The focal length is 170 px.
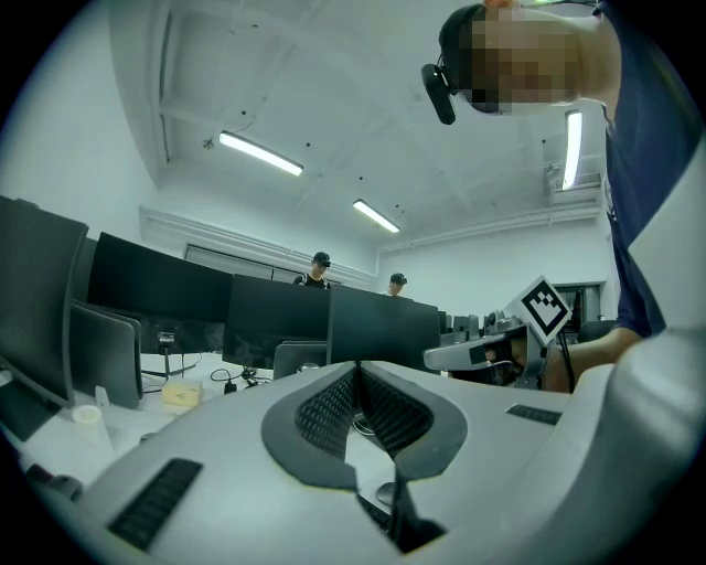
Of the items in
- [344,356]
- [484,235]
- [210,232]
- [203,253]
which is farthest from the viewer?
[484,235]

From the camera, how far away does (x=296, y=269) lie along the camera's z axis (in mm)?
3444

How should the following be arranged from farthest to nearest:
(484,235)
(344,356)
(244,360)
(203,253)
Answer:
(484,235) > (203,253) > (244,360) > (344,356)

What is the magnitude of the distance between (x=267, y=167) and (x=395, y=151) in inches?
86.37

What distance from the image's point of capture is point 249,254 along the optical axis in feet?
9.217

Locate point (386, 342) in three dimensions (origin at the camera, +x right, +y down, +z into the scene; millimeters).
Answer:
(91, 168, 433)

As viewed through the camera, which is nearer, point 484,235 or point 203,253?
point 203,253

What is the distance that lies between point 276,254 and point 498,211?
442.7 cm

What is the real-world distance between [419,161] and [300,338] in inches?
115.86

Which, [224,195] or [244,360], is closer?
[244,360]

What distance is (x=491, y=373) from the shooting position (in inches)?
5.19

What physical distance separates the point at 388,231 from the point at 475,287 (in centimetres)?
248.6

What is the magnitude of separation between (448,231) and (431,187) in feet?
3.356

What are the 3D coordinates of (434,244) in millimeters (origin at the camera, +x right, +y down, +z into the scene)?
(1866, -852, 3573)

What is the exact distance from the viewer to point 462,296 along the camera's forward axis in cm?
287.5

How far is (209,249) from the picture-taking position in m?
2.488

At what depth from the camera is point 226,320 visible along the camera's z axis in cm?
56.0

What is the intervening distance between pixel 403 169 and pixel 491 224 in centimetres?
193.3

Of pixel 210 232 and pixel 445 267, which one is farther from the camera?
pixel 445 267

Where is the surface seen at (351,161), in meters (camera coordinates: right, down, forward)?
(-0.030, -1.978, 2.401)

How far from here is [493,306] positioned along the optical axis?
2432 millimetres

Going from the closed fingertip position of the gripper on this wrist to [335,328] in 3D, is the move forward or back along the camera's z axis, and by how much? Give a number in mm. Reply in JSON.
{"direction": "forward", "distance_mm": 237}

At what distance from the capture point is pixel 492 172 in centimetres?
197.0

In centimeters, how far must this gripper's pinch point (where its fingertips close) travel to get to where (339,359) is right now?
25.5

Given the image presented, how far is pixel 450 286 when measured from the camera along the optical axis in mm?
3090

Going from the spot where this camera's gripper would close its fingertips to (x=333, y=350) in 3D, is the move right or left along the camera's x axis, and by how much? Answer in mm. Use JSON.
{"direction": "left", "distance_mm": 49}

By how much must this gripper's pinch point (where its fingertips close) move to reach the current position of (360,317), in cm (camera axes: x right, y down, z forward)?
(0.9, 3.4, 28.6)
